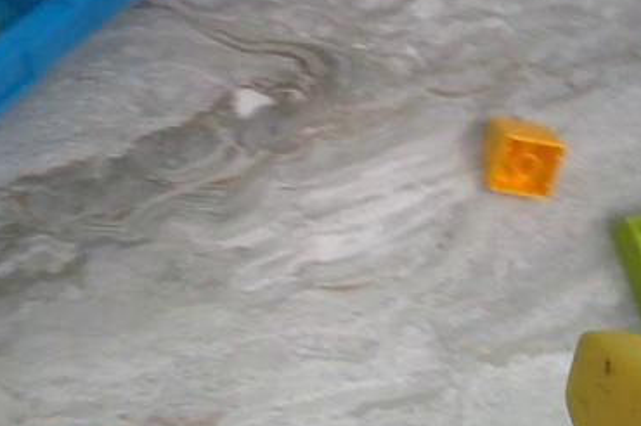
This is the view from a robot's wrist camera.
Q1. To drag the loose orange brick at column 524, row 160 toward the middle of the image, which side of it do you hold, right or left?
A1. left

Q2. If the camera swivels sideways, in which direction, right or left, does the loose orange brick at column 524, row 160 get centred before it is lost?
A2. right

